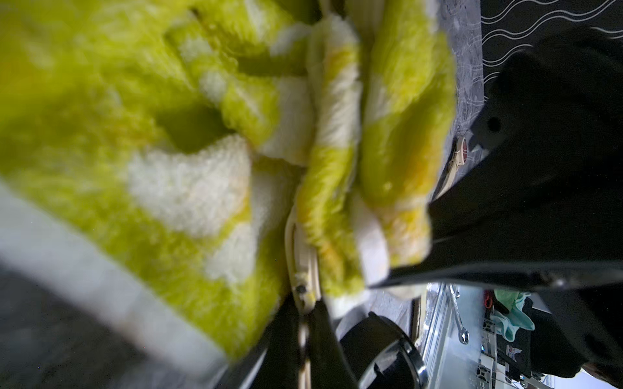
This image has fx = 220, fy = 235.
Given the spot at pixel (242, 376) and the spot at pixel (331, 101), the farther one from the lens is the spot at pixel (242, 376).
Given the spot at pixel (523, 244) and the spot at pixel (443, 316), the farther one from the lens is the spot at pixel (443, 316).
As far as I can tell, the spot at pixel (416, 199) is 0.055 meters from the camera.
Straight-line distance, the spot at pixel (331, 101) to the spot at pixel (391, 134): 0.018 meters.
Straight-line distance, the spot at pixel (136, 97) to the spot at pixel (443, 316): 0.378 meters.
